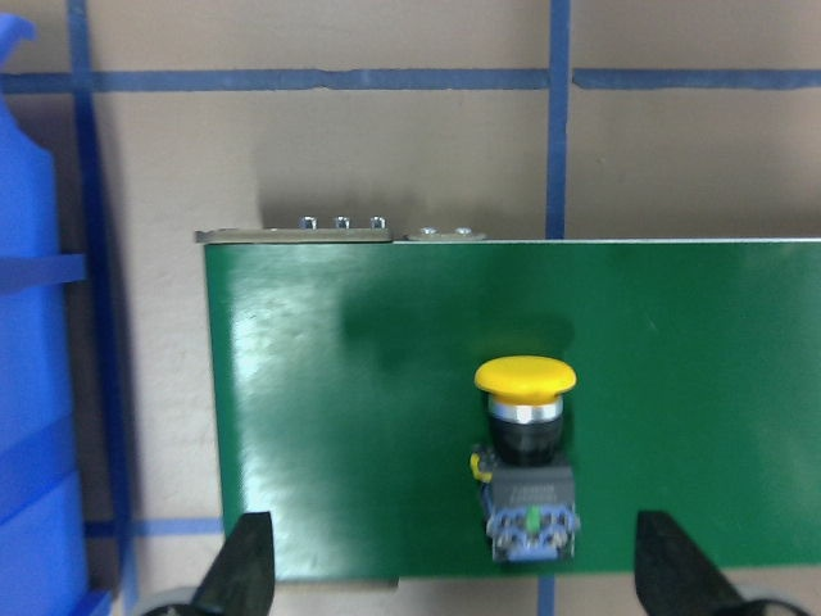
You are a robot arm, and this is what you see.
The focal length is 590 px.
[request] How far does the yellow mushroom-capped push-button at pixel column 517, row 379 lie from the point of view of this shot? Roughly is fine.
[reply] 26 centimetres
